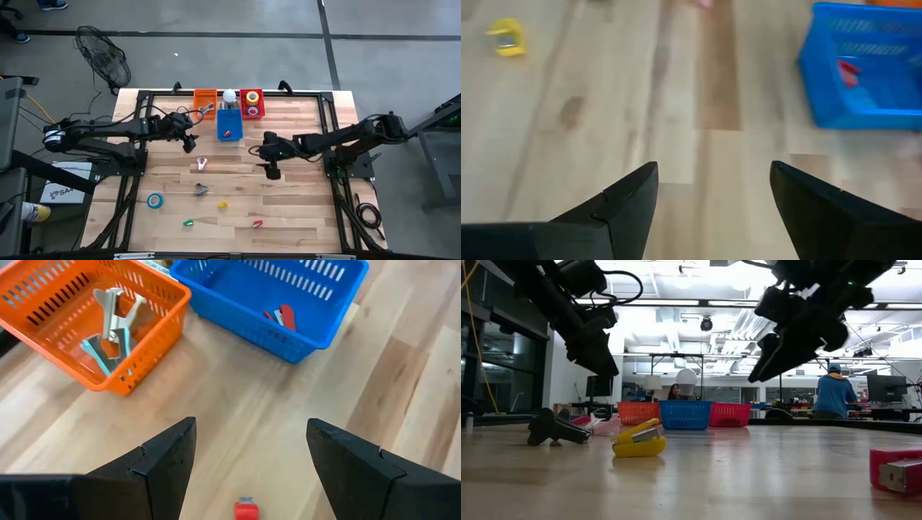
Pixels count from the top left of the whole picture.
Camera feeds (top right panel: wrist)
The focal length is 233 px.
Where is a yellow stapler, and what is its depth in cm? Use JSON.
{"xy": [505, 37], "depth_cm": 20.8}
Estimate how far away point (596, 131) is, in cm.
20.0
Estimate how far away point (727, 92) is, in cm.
23.0
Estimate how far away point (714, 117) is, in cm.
21.7
